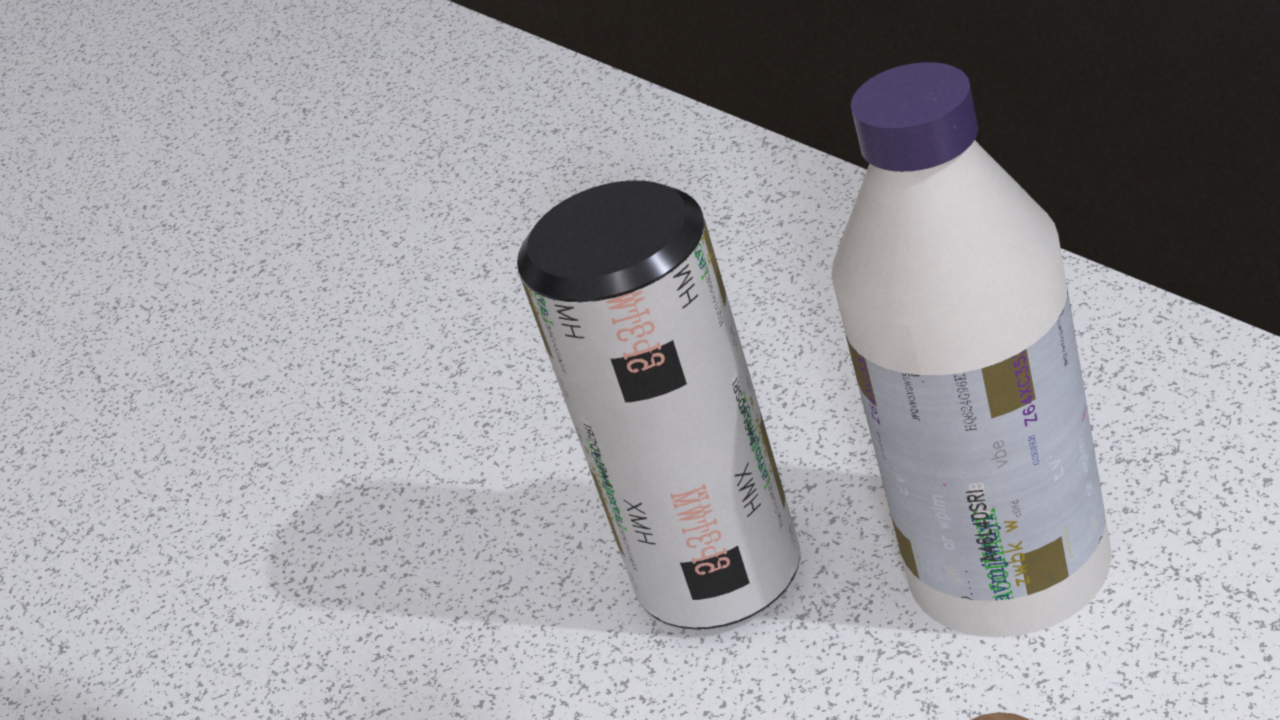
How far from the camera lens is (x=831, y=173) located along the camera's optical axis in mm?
803

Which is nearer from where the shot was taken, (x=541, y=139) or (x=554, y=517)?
(x=554, y=517)

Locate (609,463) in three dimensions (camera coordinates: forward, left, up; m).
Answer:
(0.586, 0.009, -0.029)

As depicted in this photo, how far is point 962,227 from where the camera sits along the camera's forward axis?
51.9cm

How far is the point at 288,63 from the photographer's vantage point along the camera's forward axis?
39.49 inches

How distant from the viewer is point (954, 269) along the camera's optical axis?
0.520m

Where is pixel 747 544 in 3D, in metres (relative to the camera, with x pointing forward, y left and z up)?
(0.604, -0.031, -0.054)

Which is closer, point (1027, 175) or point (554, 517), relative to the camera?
point (554, 517)

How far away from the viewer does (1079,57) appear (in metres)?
0.828

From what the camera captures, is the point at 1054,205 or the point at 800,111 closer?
the point at 1054,205

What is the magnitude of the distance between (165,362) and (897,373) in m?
0.380

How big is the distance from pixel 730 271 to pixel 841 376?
0.275 feet

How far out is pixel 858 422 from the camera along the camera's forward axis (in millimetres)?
682

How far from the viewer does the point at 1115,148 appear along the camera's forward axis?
2.762 ft

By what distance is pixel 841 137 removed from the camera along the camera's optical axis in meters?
1.001

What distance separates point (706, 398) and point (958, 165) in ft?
0.332

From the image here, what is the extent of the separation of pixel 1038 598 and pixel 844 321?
10.2 centimetres
